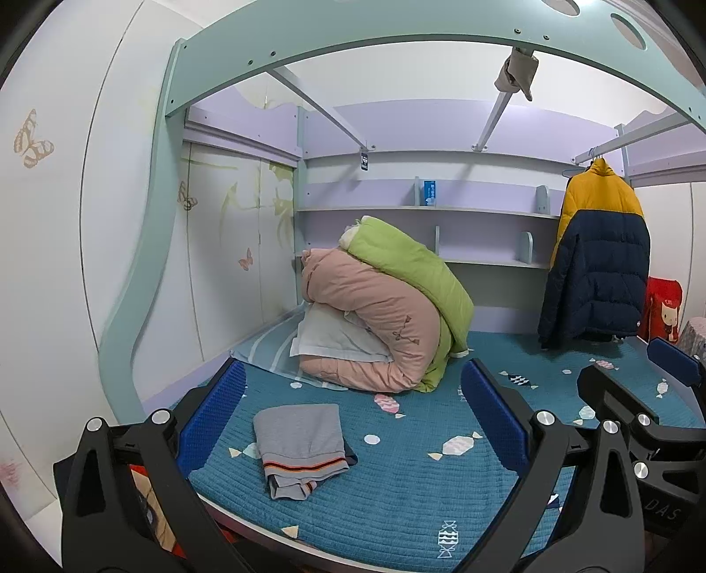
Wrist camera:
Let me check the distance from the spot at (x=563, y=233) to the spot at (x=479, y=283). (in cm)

54.8 cm

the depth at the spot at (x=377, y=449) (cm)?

61.7 cm

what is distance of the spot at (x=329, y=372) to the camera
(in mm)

892 mm

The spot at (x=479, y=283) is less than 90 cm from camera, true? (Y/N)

N

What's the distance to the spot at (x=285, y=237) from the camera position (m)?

1.382 m

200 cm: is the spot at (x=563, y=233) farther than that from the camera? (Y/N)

N

